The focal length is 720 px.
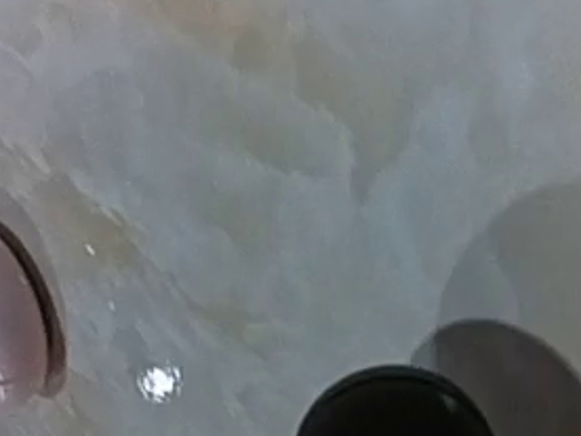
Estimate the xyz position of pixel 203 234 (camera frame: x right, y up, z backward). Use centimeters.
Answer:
(-1.5, -0.3, -12.4)

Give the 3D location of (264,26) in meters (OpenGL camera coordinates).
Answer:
(-0.004, 0.028, -0.103)

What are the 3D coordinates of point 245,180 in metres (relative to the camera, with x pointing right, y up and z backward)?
(-0.007, 0.006, -0.114)

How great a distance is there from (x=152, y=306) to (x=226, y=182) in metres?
0.037

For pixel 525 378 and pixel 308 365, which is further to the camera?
pixel 308 365

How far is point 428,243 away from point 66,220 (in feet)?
0.284

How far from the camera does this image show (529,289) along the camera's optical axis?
8.8 centimetres

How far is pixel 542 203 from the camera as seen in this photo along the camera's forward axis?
0.084 metres

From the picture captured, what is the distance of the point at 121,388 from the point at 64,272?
0.029 meters

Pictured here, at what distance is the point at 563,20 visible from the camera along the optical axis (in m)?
0.076

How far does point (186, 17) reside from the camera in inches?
4.40

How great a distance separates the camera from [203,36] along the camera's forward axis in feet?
0.362

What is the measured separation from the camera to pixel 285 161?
107 mm

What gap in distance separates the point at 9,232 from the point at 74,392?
0.043 metres

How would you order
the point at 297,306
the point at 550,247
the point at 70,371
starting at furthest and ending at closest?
1. the point at 70,371
2. the point at 297,306
3. the point at 550,247

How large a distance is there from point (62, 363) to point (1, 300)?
24mm

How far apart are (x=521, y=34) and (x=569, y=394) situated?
0.155 feet

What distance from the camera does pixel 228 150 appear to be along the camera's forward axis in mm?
114

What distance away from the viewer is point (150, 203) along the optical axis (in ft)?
0.428

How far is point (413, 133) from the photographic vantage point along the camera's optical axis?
0.092m

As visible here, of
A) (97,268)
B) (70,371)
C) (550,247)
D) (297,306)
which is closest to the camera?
(550,247)

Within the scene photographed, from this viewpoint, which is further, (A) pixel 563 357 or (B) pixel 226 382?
(B) pixel 226 382

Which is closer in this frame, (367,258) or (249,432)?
(367,258)
